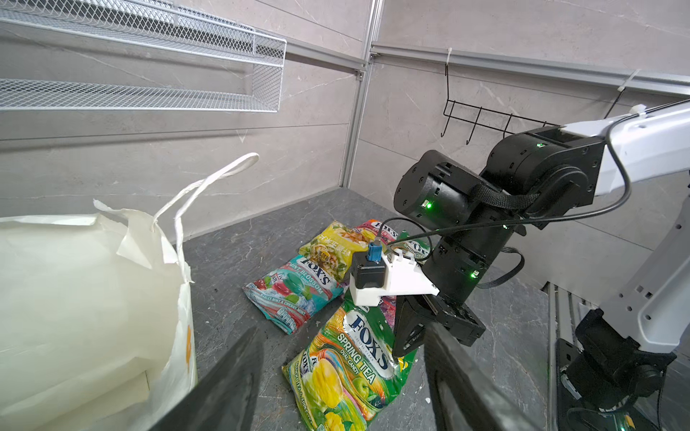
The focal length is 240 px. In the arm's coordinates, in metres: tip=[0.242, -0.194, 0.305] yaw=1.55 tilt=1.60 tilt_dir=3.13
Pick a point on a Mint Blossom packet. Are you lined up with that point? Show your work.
Mint Blossom packet: at (295, 287)
Spot straight below the gripper: below the picture
Offset right in the picture ≈ -0.056 m
Offset up in the picture ≈ 0.287 m
Picture right, in the arm's axes = (cos(yaw), sin(yaw)) = (cos(1.55), sin(1.55)) = (0.021, 1.000)
Picture up, in the arm's axes = (-sin(yaw), cos(yaw)) = (-1.000, 0.021)
Move = offset right × picture right + offset up × picture up = -0.056 × (0.021, 1.000) + 0.287 × (-1.000, 0.021) = (-0.288, -0.050) m
Target = tip + move = (0.242, -0.194) + (-0.288, -0.050) = (-0.046, -0.244) m
Distance to move = √((-0.288)² + (-0.050)²) = 0.292 m
Lined up (within 0.02 m)? 0.292 ≥ 0.02, so no
